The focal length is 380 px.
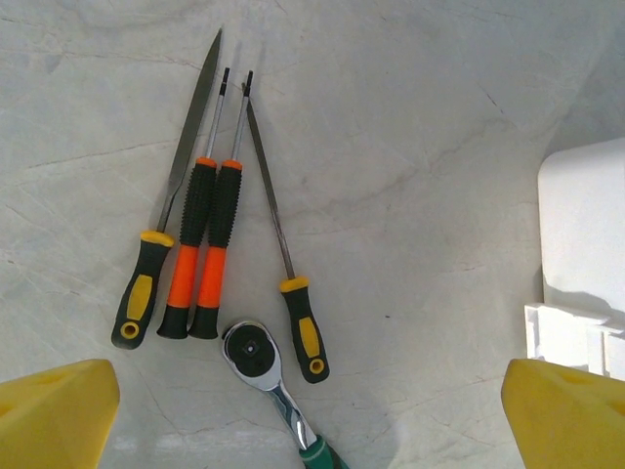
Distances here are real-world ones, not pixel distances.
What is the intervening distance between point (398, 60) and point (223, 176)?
13.3cm

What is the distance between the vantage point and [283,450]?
0.748ft

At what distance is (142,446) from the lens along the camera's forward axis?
0.21 m

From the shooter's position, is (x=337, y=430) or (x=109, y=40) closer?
(x=109, y=40)

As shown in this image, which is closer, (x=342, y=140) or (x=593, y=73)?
(x=342, y=140)

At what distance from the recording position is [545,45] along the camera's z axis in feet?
0.88

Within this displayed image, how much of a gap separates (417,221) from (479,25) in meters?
0.14

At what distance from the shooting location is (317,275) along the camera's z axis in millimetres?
229

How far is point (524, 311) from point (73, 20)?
327 mm

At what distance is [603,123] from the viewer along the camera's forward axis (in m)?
0.28

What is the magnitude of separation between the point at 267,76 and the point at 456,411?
24.9cm

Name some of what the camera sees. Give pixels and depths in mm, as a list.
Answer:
- green-handled ratchet (257,353): 204 mm
- white case (582,245): 236 mm

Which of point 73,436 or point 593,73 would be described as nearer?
point 73,436

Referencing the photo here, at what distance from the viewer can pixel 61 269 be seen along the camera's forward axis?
0.19m

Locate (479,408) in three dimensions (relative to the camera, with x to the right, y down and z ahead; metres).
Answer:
(0.121, 0.121, 0.266)

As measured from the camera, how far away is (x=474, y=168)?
0.838 feet

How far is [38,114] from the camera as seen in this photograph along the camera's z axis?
7.33 inches

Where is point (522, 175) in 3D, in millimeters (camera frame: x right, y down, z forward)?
(151, -42, 266)
